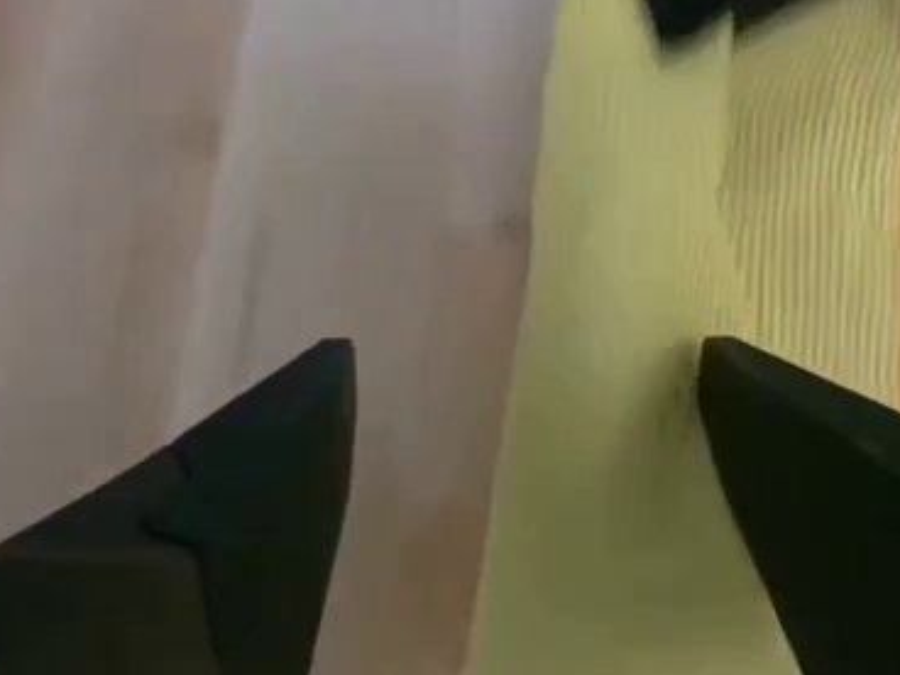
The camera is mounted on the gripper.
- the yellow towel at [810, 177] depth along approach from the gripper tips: 5.9 centimeters.
